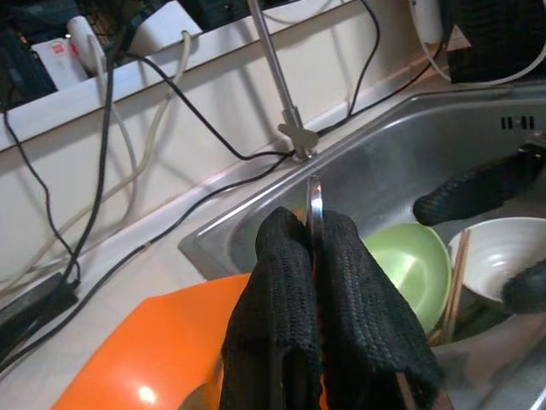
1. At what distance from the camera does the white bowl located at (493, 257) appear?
0.43 m
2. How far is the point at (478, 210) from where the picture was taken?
0.21 m
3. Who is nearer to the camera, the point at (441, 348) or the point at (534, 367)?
the point at (534, 367)
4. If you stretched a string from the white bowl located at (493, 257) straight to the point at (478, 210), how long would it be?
0.27 m
